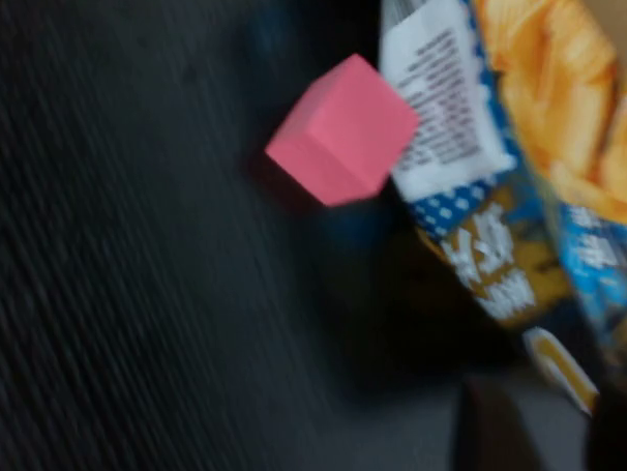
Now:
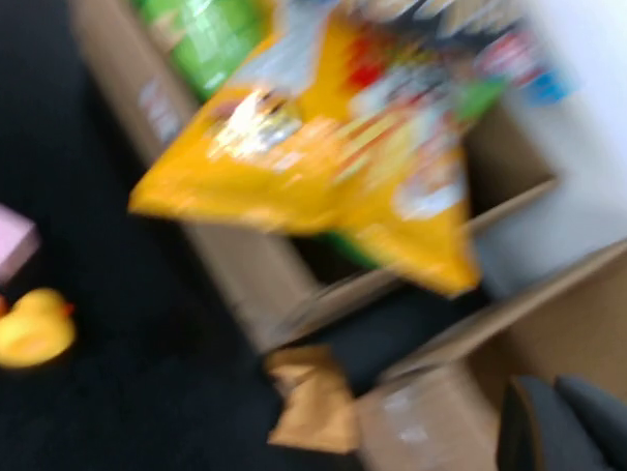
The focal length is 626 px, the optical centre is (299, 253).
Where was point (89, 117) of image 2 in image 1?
out of view
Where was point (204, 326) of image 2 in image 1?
out of view
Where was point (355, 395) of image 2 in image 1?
out of view
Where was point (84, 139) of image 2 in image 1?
out of view
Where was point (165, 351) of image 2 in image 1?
out of view
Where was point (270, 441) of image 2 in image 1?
out of view
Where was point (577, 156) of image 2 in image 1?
out of view
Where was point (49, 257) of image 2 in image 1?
out of view
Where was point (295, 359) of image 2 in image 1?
out of view
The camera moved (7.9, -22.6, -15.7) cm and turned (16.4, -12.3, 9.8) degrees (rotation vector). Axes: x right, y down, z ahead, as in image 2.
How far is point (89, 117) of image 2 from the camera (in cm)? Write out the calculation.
In image 1: out of view, so can't triangulate
Depth by eye ≈ 50.8 cm
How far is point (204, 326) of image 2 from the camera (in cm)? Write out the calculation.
In image 1: out of view, so can't triangulate
Depth by eye ≈ 47.2 cm
